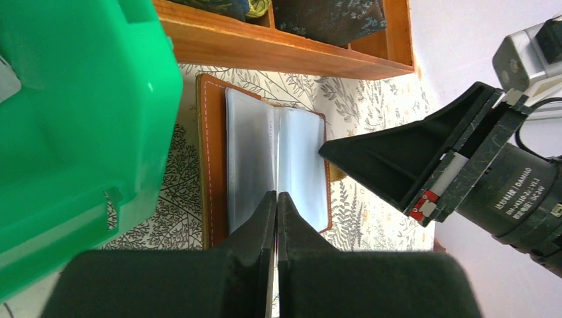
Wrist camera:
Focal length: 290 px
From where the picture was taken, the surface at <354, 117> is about 31.5 cm away.
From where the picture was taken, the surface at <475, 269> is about 59.4 cm away.
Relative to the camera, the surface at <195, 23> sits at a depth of 10.0 cm.
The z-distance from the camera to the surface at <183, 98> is 15.1 cm.
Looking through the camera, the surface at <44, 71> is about 8.2 cm away.
